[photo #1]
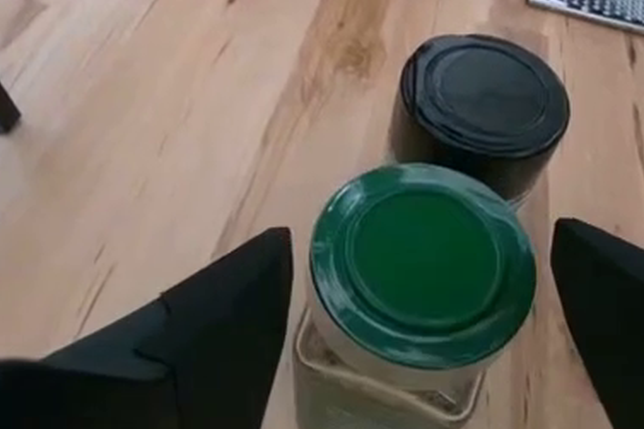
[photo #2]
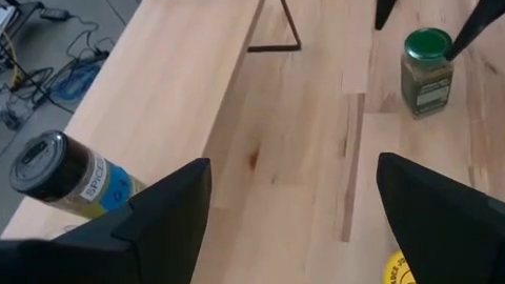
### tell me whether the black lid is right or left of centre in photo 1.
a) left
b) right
b

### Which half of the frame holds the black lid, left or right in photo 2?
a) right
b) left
b

